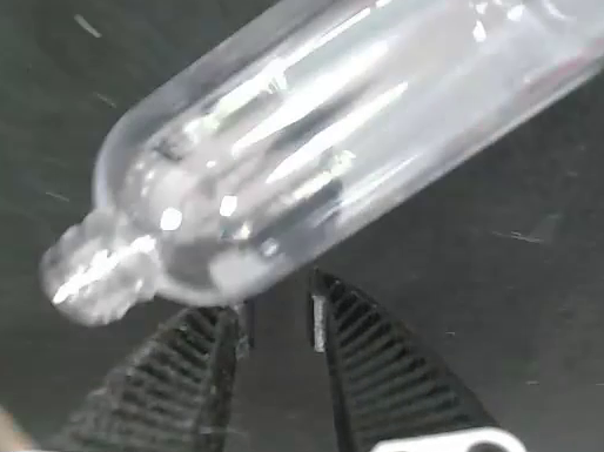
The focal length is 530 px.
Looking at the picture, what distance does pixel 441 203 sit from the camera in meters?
0.136

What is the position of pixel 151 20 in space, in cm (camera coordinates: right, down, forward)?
(-3.1, -4.2, 10.8)

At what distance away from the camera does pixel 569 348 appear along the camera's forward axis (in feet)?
0.529

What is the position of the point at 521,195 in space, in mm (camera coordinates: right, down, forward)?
(57, -8, 138)

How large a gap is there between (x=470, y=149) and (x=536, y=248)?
0.037 m

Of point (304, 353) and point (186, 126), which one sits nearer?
point (186, 126)

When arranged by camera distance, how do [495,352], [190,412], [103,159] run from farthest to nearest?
1. [495,352]
2. [103,159]
3. [190,412]

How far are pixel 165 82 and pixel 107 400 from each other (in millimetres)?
64

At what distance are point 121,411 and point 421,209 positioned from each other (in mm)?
83

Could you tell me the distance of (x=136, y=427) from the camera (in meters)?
0.087

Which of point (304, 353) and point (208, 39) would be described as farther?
point (304, 353)

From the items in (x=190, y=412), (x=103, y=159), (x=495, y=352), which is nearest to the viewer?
(x=190, y=412)

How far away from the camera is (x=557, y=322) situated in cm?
15.7

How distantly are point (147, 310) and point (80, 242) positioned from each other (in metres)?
0.024

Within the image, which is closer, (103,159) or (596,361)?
(103,159)

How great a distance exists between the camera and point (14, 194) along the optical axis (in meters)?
0.119

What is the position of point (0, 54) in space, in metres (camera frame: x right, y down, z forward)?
(-0.060, -0.034, 0.107)

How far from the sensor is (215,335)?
10.9cm

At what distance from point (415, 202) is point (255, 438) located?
0.274 ft

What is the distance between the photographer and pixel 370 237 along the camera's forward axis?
0.448 ft

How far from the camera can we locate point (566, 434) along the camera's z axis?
176mm

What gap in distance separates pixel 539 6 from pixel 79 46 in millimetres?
97

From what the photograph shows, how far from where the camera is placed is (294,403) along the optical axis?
154 mm
